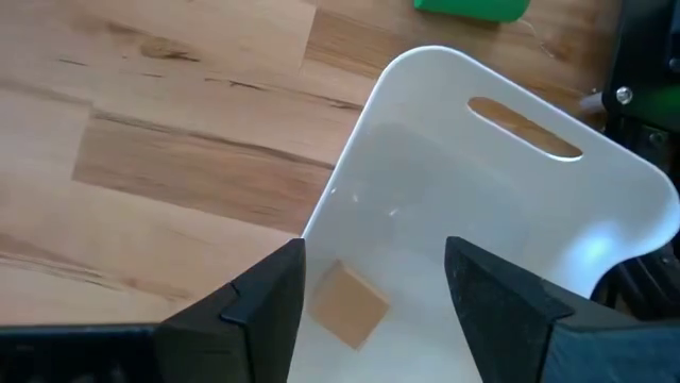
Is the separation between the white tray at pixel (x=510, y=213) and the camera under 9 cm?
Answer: no
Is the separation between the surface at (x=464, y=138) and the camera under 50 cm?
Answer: yes
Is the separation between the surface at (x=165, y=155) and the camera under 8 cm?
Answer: no
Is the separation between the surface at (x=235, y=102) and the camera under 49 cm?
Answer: yes
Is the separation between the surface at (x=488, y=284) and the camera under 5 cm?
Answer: no
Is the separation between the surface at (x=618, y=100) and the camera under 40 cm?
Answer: yes
